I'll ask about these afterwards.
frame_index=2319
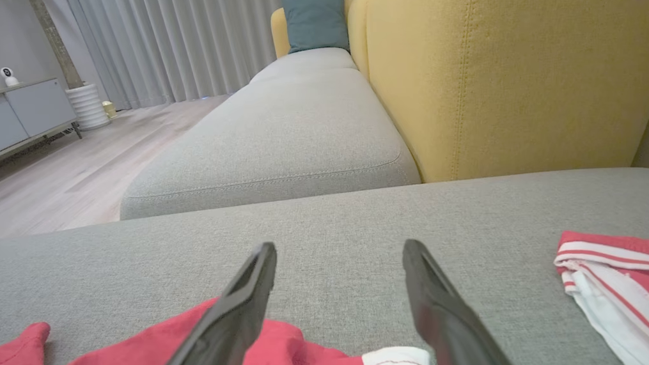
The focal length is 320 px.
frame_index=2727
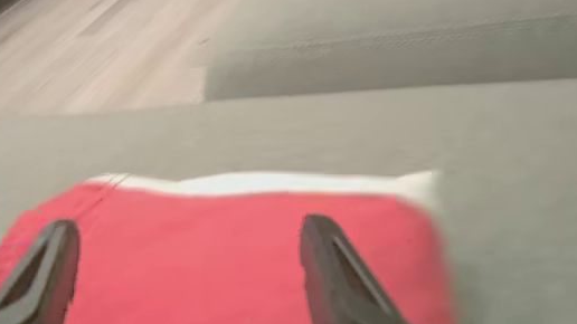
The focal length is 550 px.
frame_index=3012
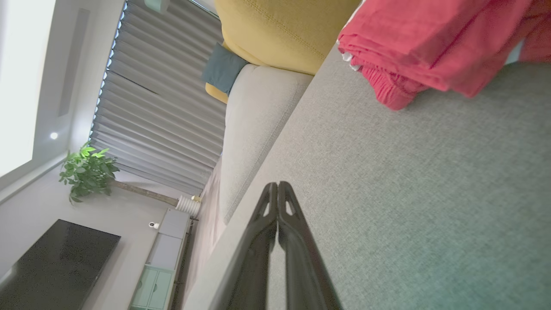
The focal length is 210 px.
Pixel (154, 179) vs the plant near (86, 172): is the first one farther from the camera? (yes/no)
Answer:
Yes.
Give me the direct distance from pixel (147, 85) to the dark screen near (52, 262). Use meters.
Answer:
2.622 m.
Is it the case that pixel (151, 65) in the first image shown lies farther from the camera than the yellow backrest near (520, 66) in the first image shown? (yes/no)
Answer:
Yes.
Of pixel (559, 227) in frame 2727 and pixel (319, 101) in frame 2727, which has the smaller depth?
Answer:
Pixel (559, 227) in frame 2727.
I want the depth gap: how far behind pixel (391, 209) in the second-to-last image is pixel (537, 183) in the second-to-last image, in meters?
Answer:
0.055 m.
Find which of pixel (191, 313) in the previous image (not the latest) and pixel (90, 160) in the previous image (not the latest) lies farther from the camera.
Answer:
Pixel (90, 160) in the previous image (not the latest).
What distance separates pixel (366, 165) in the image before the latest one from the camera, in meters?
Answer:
0.264 m.
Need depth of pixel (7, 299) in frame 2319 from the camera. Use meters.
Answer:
0.269 m.
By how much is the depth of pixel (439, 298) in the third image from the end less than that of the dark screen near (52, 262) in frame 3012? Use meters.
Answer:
1.996 m.
